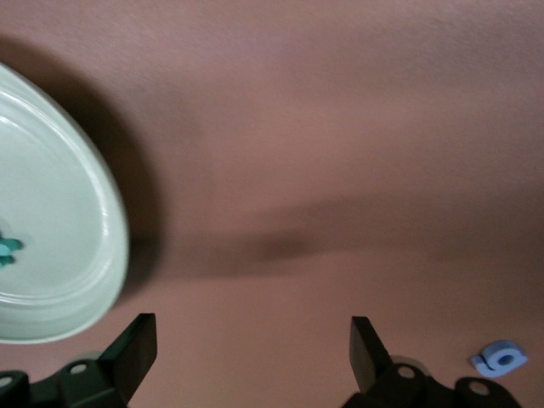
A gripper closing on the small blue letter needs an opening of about 3cm.
